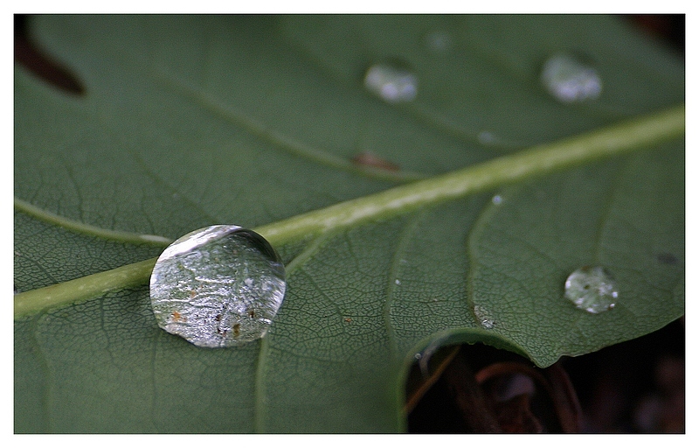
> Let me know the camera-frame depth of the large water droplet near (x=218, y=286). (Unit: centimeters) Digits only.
3.5
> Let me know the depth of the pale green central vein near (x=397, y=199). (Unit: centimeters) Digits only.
4.1
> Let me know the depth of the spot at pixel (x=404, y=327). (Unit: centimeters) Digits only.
3.6
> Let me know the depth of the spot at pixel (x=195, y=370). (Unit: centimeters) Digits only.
3.4
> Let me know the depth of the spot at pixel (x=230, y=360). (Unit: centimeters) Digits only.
3.4
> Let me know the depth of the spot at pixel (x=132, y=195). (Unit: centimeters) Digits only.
3.9
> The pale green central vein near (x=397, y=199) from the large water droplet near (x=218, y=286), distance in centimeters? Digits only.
1.1
